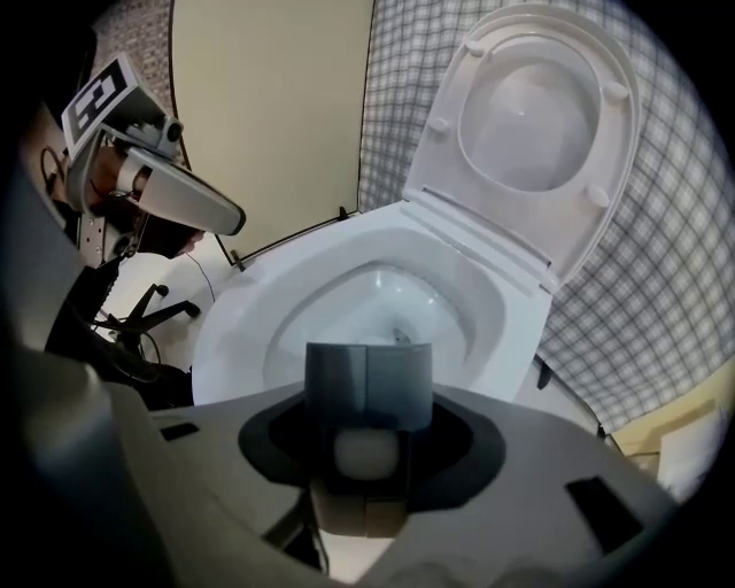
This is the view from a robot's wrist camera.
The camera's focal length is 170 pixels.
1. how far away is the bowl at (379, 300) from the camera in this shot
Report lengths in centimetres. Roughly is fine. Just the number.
41
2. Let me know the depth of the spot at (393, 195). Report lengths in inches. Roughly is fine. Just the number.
31
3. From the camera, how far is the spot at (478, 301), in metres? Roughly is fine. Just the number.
0.27
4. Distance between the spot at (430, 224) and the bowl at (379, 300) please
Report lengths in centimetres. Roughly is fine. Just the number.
20
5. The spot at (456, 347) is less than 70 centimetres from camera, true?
yes
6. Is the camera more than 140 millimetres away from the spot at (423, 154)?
yes
